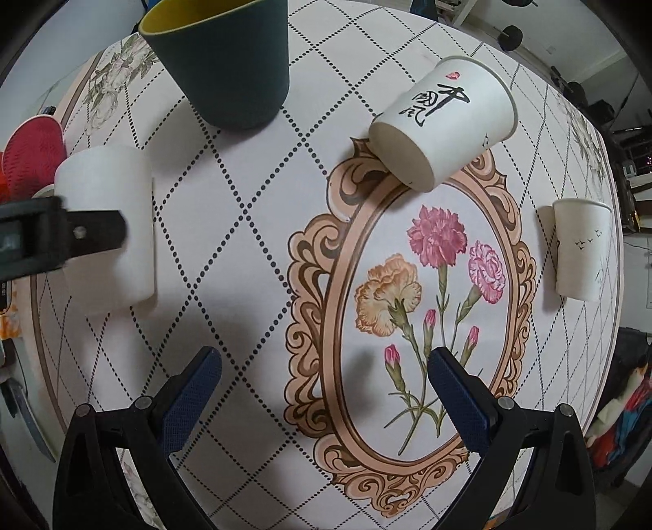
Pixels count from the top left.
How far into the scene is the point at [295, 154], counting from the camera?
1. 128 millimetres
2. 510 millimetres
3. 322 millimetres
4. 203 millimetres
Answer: 1
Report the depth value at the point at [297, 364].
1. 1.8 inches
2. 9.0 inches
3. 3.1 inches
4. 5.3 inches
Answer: 4
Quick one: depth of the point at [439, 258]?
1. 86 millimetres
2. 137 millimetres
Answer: 2
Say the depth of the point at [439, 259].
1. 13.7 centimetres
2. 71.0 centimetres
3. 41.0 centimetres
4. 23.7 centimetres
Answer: 1
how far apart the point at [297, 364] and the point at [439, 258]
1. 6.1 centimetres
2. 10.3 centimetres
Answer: 2
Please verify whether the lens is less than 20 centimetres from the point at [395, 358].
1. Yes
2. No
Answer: 1
